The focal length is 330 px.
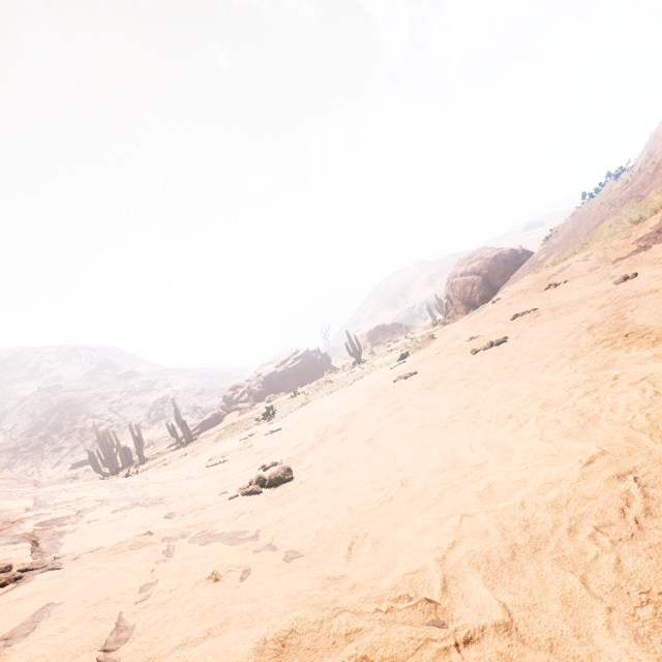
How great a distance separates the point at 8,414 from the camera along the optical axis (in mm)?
68625

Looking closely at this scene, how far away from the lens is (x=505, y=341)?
21.9ft

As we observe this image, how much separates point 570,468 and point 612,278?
8.08 m

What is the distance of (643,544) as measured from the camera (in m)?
1.17

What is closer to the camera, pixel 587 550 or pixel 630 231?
pixel 587 550

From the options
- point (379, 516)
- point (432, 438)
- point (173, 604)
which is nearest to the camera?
point (173, 604)

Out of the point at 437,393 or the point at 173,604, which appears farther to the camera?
the point at 437,393

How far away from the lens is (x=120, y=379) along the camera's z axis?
254 ft

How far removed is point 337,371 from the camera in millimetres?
26781

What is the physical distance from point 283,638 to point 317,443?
14.5 feet

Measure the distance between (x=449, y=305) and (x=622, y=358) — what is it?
26.0 meters

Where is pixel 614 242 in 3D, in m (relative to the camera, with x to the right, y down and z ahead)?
(8.12, -2.53, 9.46)

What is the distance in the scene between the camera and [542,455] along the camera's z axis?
214 cm

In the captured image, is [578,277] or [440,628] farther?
[578,277]

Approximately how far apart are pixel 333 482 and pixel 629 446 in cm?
227

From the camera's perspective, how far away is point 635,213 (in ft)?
32.8

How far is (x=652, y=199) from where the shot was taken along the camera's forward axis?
9.76m

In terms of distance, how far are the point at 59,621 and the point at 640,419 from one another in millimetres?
3143

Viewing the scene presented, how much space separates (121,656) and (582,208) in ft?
65.2

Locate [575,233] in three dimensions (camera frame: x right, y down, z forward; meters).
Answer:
(10.37, -4.14, 14.03)

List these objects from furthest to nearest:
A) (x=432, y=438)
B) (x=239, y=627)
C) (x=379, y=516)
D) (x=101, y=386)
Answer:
(x=101, y=386)
(x=432, y=438)
(x=379, y=516)
(x=239, y=627)

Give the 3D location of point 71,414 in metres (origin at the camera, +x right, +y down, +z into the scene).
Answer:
(-49.76, 15.99, 63.56)

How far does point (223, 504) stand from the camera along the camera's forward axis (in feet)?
11.2
